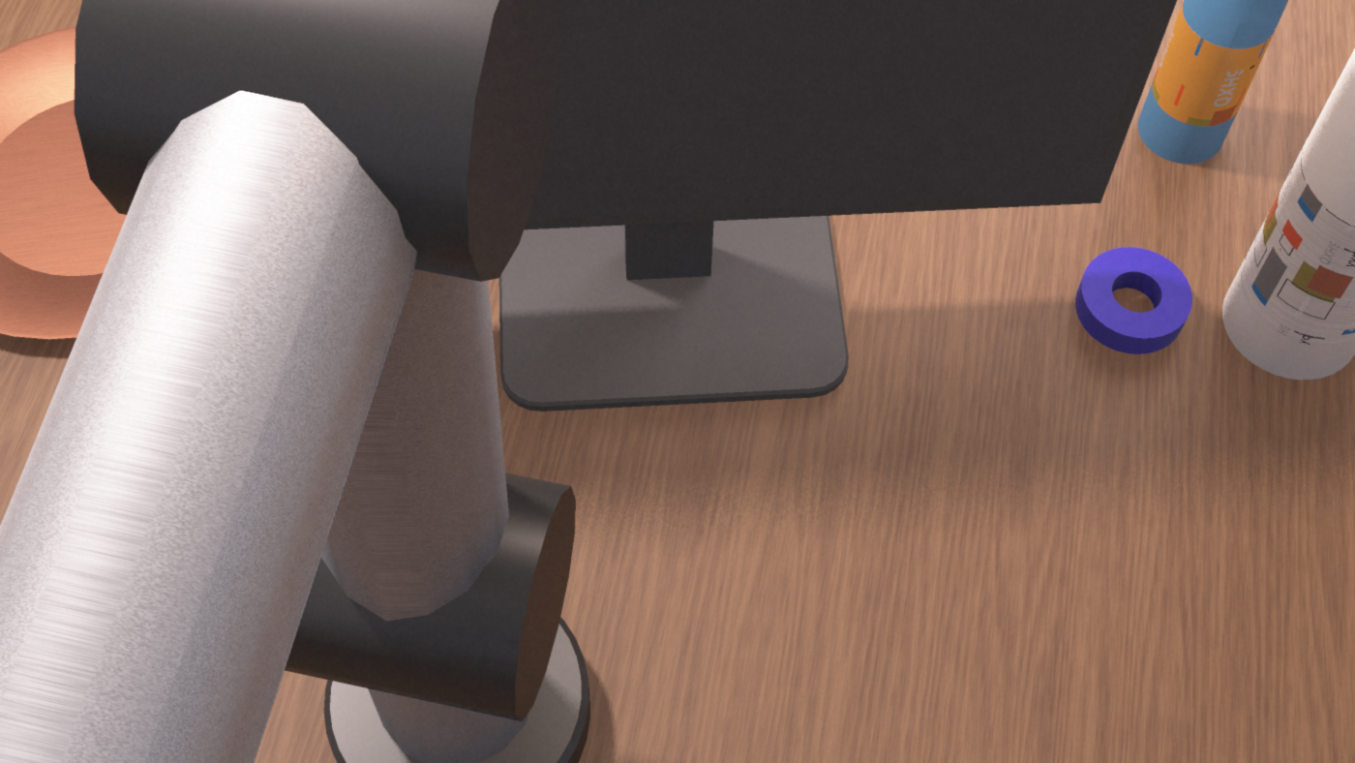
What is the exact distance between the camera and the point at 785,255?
3.564 ft

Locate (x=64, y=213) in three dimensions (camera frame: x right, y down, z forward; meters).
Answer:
(-0.409, -0.112, 1.104)

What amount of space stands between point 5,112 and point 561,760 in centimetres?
61.6

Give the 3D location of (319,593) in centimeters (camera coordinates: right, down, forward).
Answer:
(-15.6, 9.2, 72.2)

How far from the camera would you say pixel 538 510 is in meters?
0.737

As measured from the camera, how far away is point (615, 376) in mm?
1036

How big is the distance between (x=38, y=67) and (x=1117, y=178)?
29.67 inches

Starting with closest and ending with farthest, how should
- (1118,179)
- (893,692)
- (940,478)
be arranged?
(893,692), (940,478), (1118,179)

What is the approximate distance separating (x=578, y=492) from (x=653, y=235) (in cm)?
16.7

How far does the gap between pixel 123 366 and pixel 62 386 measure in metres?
0.028

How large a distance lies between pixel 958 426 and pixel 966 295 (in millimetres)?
99

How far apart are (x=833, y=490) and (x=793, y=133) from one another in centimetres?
21.9

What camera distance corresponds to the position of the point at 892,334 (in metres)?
1.067

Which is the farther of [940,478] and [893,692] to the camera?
[940,478]

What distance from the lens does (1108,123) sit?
954 mm

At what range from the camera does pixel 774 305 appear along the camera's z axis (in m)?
1.065

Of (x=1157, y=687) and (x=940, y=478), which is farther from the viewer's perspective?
(x=940, y=478)

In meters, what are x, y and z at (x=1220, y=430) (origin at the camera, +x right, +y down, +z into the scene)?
(0.339, 0.030, 1.033)

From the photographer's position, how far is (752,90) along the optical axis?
90.9 centimetres

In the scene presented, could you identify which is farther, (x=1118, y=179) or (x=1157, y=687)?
(x=1118, y=179)

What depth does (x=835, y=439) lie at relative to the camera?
102.6 cm

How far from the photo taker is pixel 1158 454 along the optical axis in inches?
40.29

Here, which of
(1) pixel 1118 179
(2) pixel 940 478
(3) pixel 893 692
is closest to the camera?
(3) pixel 893 692
